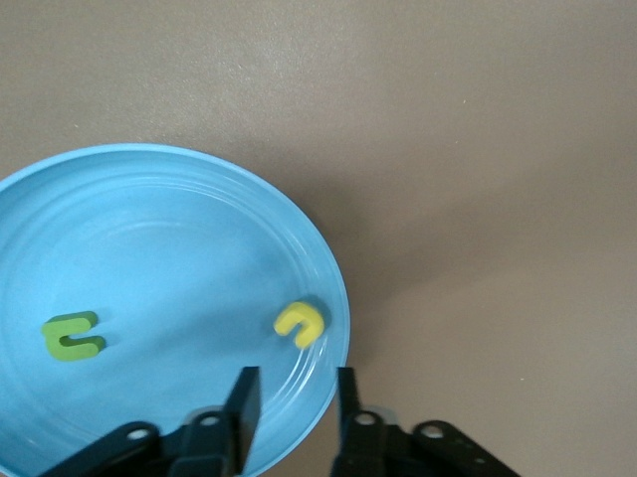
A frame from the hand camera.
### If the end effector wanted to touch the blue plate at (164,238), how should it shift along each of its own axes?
Move 7 cm left, 6 cm up and 4 cm forward.

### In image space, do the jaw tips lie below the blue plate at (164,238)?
Yes.

